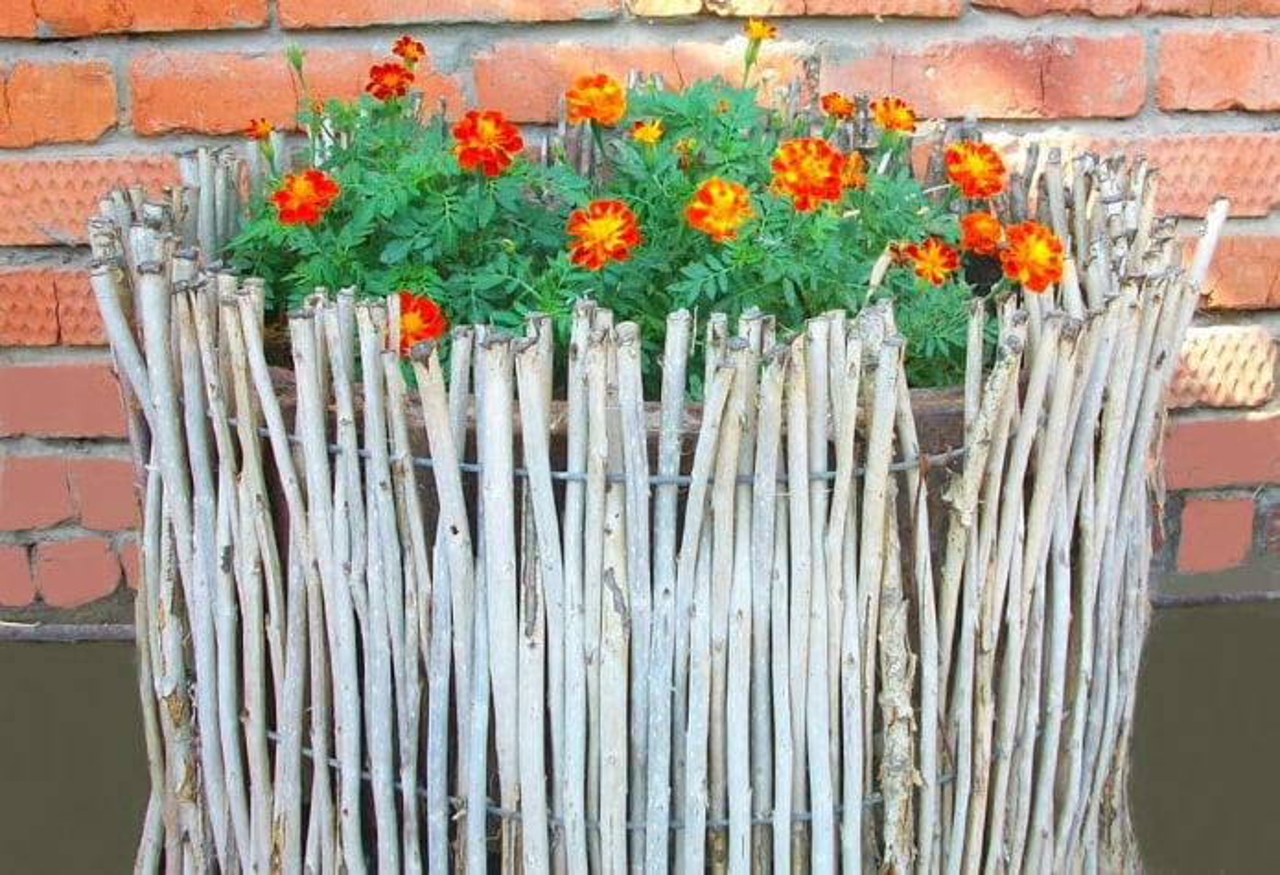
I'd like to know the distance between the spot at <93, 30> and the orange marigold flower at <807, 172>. The distance is about 0.71 metres.
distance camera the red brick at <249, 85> 1.98 metres, roughly.
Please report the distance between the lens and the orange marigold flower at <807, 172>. Roughly 1.54 metres from the viewpoint.
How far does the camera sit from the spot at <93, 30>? 1.97 metres or so.
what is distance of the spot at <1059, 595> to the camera That's 1.57 metres.
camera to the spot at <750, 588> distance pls Somewhere near 1.49 metres.
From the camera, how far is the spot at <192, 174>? The camera is 1.74 metres from the spot at <192, 174>.
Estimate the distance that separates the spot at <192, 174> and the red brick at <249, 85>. roughly 0.27 metres
